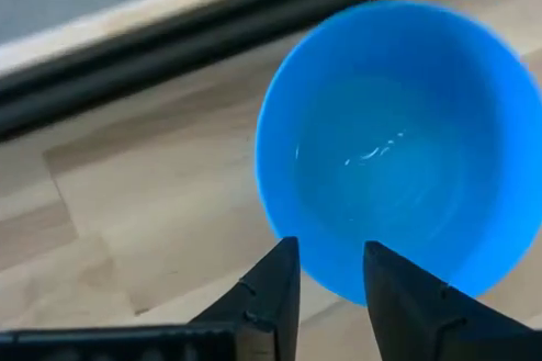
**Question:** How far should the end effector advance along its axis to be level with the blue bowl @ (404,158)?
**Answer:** 7.8 centimeters along the approach axis.

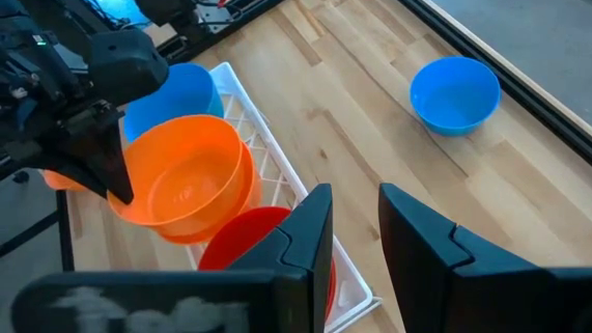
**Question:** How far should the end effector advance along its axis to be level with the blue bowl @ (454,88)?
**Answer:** 40.8 centimeters along the approach axis.

